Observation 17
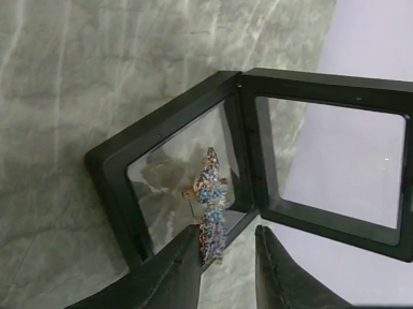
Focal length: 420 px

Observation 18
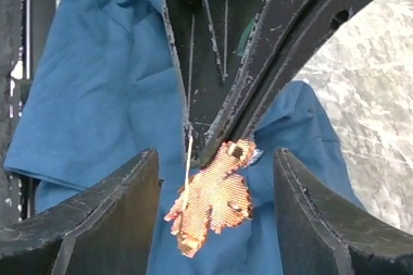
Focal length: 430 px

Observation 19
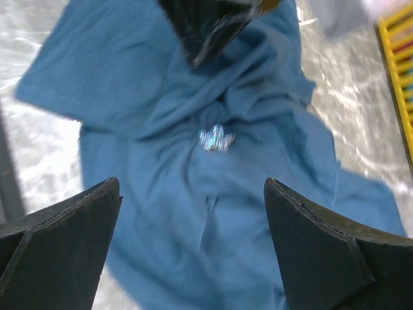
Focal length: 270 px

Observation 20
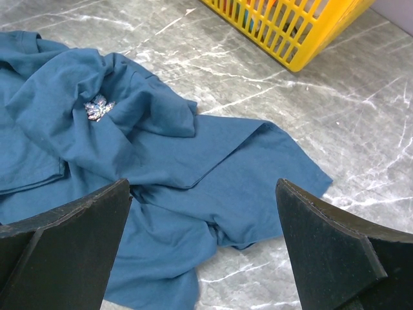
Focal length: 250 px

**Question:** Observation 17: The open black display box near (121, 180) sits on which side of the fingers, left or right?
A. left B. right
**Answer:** A.

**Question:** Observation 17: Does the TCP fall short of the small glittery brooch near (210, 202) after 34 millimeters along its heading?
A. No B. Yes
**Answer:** A.

